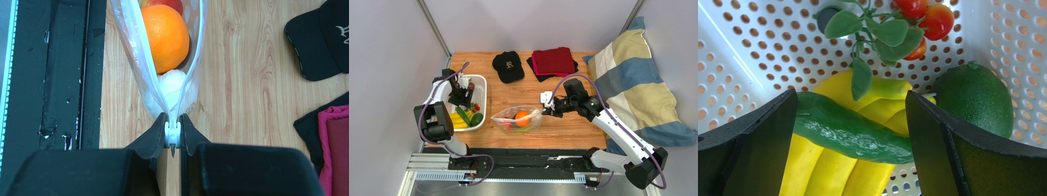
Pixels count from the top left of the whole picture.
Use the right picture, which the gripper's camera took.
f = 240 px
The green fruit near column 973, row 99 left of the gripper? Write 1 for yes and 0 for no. 0
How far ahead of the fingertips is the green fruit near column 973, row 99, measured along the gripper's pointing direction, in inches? 0.5 inches or so.
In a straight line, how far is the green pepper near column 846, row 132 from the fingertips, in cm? Close to 2.5 centimeters.
